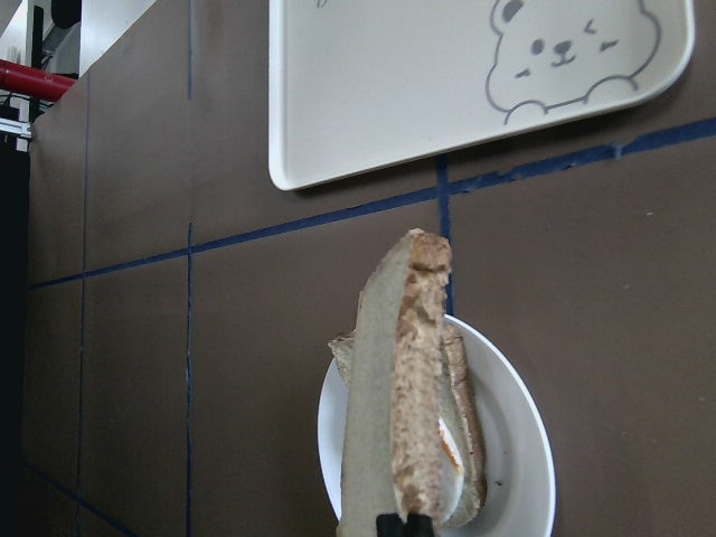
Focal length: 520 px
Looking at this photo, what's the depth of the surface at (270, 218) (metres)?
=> ~0.560m
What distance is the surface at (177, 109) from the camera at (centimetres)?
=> ~72.8cm
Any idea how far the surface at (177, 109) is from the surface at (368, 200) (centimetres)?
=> ~41.1cm
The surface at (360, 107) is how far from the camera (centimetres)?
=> ~46.6cm
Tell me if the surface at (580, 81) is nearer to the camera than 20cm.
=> No
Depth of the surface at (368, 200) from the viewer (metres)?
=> ~0.458m
